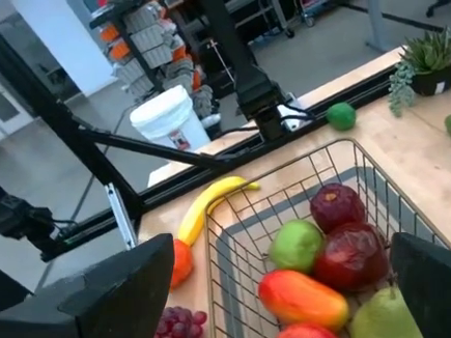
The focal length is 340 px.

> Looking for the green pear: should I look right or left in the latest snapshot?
right
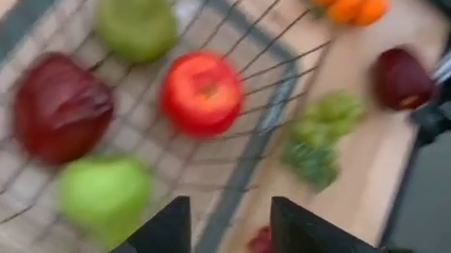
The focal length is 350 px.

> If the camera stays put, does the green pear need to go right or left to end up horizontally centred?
right
